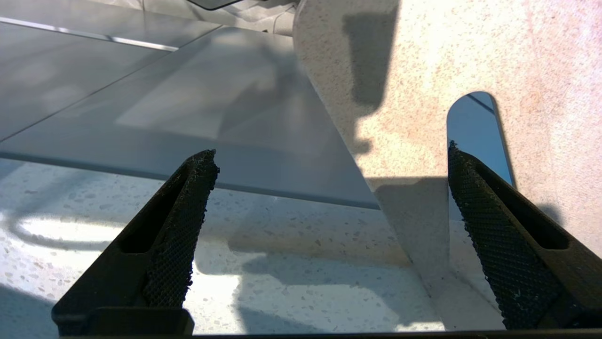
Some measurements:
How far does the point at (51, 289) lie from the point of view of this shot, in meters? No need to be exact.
0.15

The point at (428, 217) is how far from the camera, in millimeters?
128

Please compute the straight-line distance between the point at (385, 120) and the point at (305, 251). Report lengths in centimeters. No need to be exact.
7

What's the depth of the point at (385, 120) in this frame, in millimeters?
106

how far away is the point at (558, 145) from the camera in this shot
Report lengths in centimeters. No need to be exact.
12

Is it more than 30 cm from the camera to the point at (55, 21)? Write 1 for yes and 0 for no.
1

